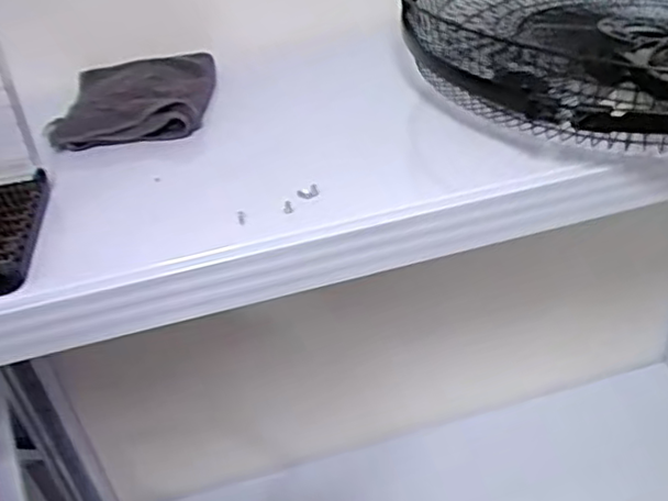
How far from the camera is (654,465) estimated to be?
1213mm

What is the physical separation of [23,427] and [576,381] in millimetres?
961

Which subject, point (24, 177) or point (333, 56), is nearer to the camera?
point (24, 177)

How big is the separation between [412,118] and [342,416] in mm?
663

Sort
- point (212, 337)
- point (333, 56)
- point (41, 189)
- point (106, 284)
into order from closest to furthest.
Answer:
point (106, 284), point (41, 189), point (333, 56), point (212, 337)

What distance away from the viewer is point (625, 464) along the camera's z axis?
1.225m

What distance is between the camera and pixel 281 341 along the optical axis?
122.9cm

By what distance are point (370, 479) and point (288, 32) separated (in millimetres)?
803

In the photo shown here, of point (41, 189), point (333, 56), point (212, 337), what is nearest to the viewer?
point (41, 189)

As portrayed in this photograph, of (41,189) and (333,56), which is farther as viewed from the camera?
(333,56)

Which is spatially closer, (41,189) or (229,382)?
(41,189)

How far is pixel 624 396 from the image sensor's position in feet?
4.290

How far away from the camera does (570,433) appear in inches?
50.02

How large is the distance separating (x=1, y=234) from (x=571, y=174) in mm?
470

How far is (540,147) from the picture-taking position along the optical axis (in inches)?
25.43

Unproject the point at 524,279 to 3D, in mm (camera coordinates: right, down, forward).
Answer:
(335, 51, 1242)

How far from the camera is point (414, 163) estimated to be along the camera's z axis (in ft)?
2.809

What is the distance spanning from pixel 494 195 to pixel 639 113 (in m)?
0.122

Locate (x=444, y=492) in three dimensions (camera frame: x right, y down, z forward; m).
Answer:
(0.199, 0.437, 1.277)

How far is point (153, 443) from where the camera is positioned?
124.8cm

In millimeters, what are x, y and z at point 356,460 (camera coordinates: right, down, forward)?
(42, 391, 1316)

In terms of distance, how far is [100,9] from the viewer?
96.2 cm

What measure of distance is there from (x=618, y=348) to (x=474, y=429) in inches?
12.16
